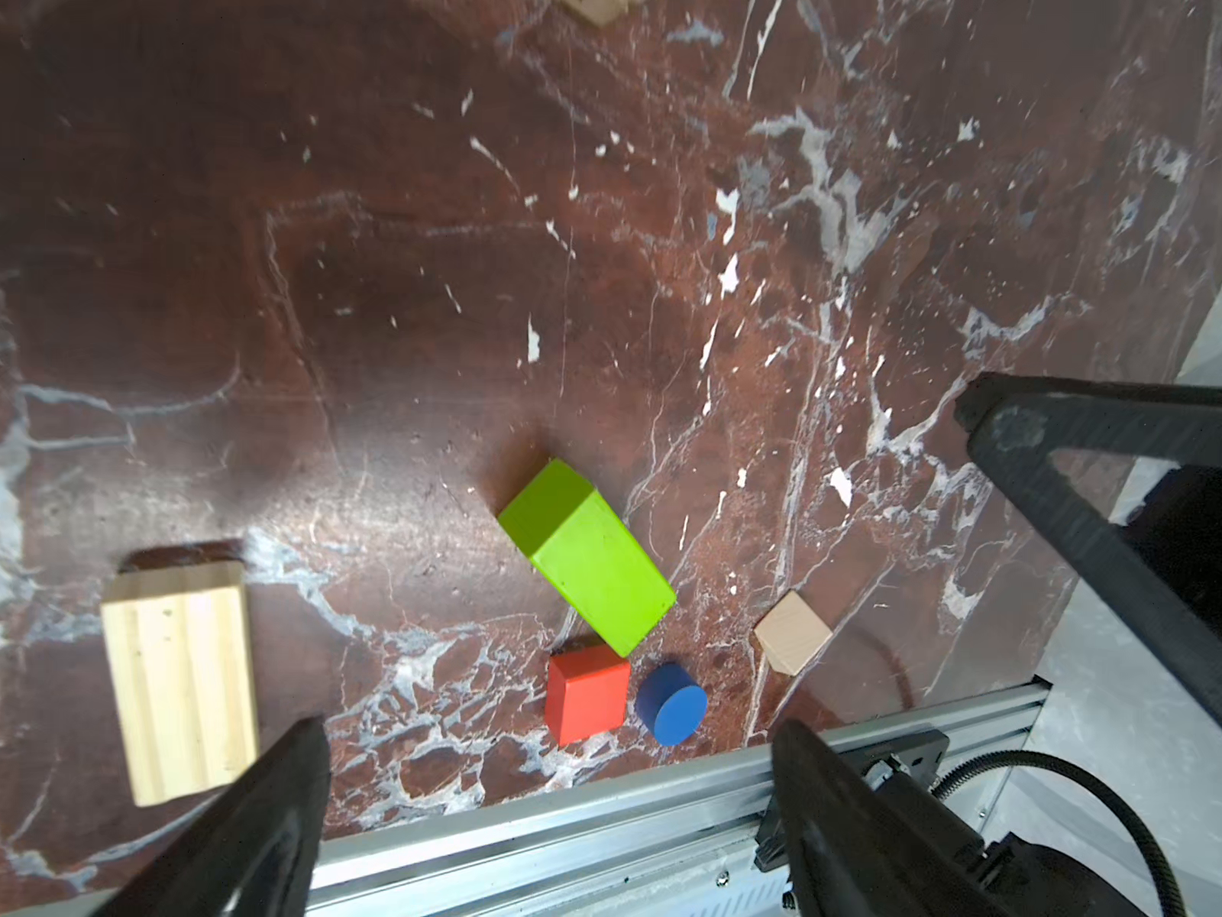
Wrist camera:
From the camera's view, relative to the lime-green brick near <560, 520>, the plain light-wood plank near <172, 613> is on the left.
the red cube near <585, 676> is the destination; in depth from the camera, the plain light-wood plank near <172, 613> goes farther
The position of the red cube near <585, 676>, relative to the blue disc near <672, 701> in the camera's left/right, up/down and forward/back directions, is 4.1 centimeters left, 2.2 centimeters up and 2.8 centimeters back.
the on-screen vertical direction for getting the lime-green brick near <560, 520> to the blue disc near <672, 701> is down
